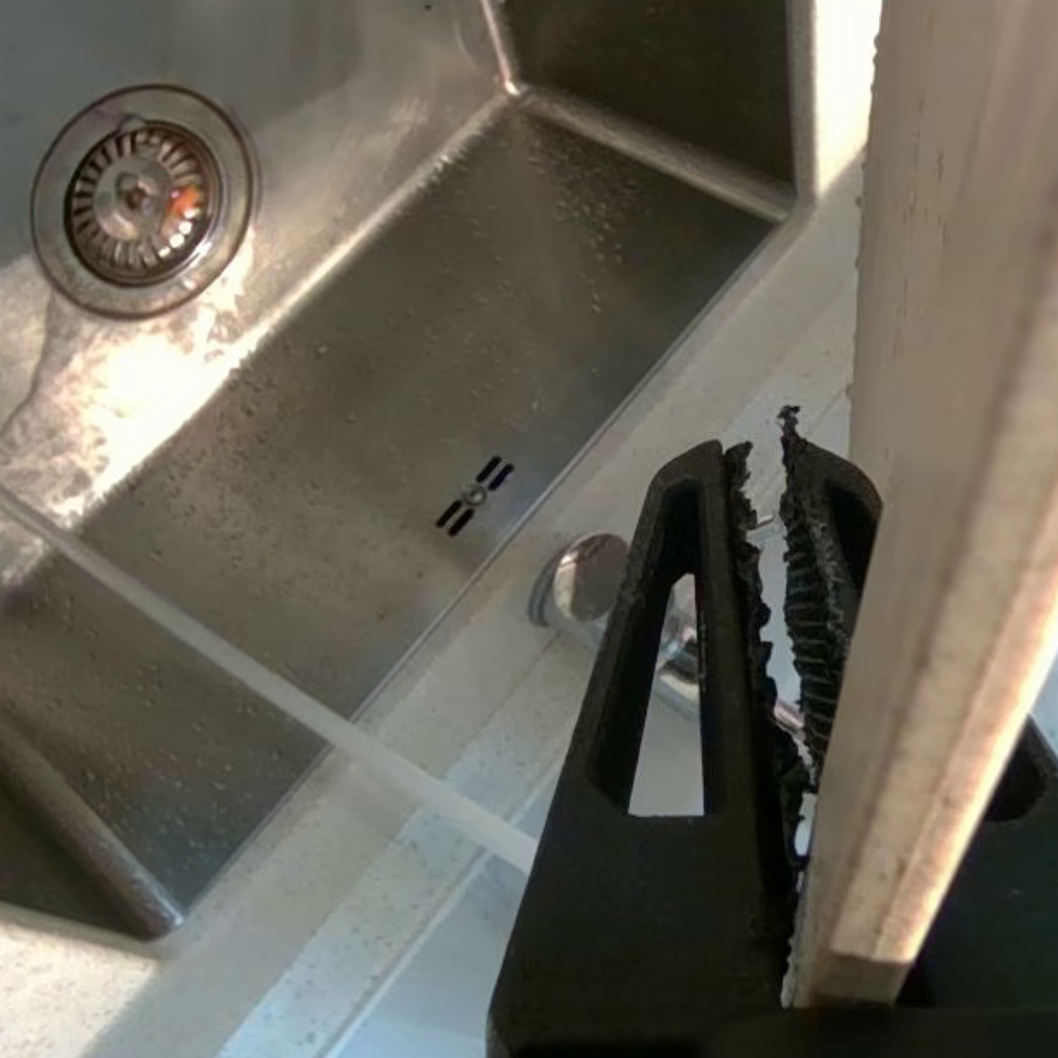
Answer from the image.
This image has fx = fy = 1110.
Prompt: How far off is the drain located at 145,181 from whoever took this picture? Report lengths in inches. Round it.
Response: about 21 in

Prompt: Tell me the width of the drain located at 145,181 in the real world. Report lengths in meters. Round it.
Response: about 0.11 m

